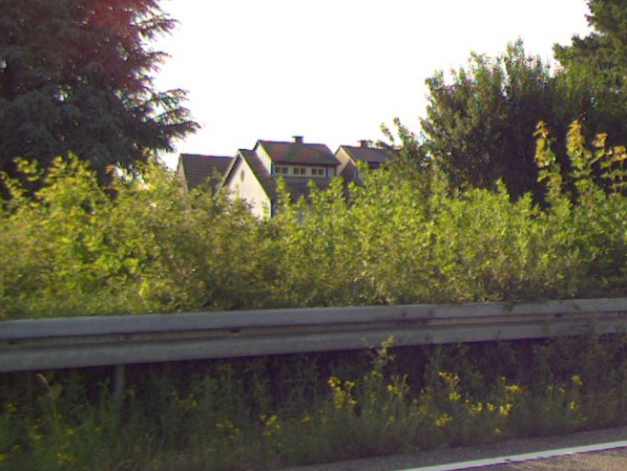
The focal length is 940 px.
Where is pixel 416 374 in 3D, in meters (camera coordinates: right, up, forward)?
(0.85, -1.07, 7.58)

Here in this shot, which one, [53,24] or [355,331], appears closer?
[355,331]

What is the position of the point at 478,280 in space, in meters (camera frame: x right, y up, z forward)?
(1.33, -0.35, 7.47)

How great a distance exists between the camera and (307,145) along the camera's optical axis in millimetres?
61460

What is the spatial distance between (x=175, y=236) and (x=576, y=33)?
31948mm

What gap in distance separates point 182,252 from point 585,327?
3144 mm

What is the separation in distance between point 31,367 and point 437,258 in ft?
9.64

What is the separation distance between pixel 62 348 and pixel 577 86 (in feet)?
89.1

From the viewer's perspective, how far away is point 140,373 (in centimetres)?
661

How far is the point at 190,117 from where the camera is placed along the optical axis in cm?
3347

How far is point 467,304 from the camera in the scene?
23.3ft

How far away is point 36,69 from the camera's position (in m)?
27.1

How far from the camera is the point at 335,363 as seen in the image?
6.82 metres

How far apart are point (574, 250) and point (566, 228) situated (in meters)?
0.56

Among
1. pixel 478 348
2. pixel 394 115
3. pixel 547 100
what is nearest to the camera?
pixel 478 348

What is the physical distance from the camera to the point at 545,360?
23.7ft

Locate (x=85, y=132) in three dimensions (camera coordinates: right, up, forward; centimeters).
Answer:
(-612, 275, 2733)

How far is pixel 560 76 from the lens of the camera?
30136mm

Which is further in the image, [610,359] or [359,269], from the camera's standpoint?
[610,359]

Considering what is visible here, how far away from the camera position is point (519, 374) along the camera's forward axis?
7427 mm

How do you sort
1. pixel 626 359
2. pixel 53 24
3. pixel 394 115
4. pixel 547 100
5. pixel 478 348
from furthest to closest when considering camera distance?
pixel 394 115
pixel 547 100
pixel 53 24
pixel 478 348
pixel 626 359

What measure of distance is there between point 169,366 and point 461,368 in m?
2.04

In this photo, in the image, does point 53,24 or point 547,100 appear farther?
point 547,100
